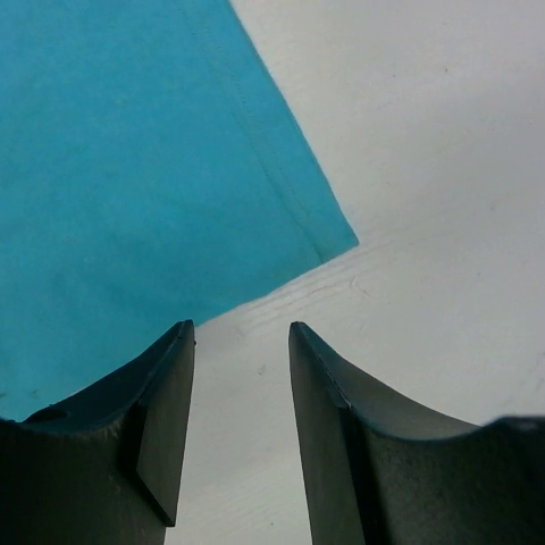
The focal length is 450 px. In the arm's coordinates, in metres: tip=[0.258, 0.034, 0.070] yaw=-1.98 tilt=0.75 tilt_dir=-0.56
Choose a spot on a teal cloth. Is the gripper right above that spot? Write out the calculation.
Teal cloth: at (98, 176)
Where the gripper would land: (225, 300)
Gap right in the picture ≈ -0.055 m
Gap up in the picture ≈ 0.057 m
Picture right, in the arm's axes = (cos(yaw), sin(yaw)) = (cos(-1.98), sin(-1.98)) = (-0.398, -0.917)
Picture up, in the arm's axes = (-sin(yaw), cos(yaw)) = (0.917, -0.398)
Move = gap right * picture right + gap up * picture up = -0.055 * (-0.398, -0.917) + 0.057 * (0.917, -0.398) = (0.074, 0.028) m
Goal = tip + move = (0.258, 0.034) + (0.074, 0.028) = (0.332, 0.062) m
Length of the move = sqrt(0.074^2 + 0.028^2) = 0.079 m
Lined up (within 0.02 m)? 0.079 >= 0.02, so no
